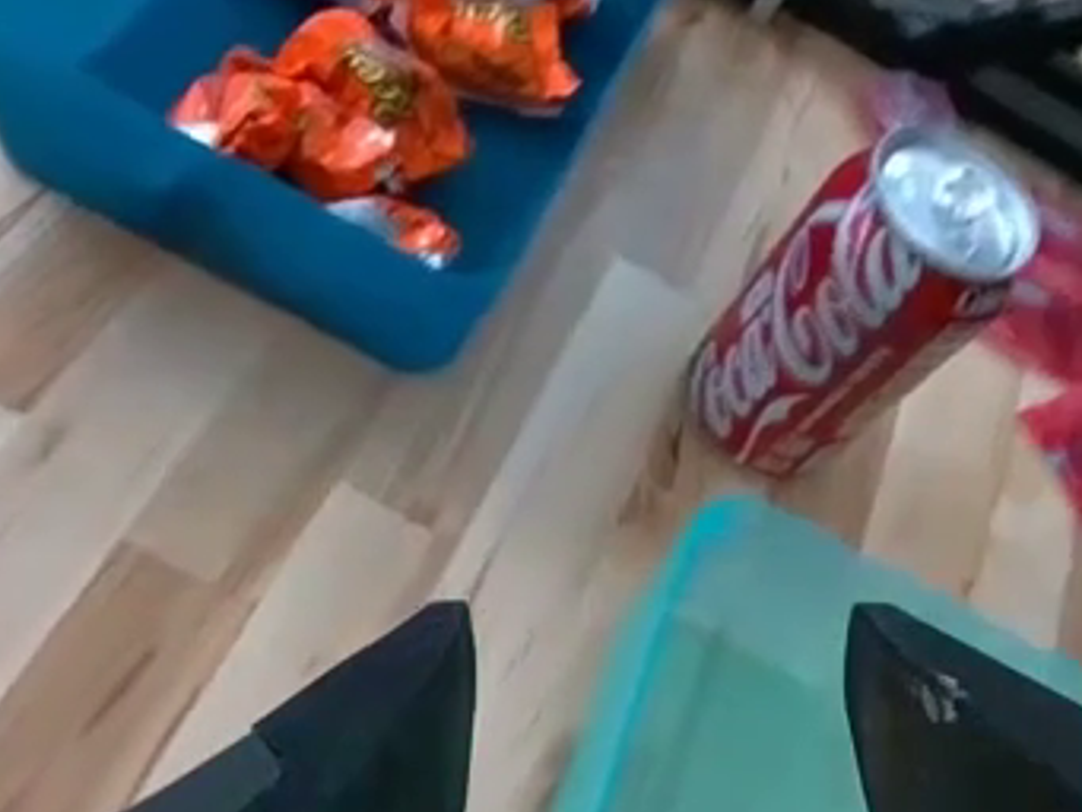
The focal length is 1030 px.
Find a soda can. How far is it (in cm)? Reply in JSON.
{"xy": [883, 277], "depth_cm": 28.9}
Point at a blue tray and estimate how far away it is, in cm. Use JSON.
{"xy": [96, 4], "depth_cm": 36.5}
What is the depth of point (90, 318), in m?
0.327
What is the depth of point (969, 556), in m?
0.400
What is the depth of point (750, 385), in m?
0.349
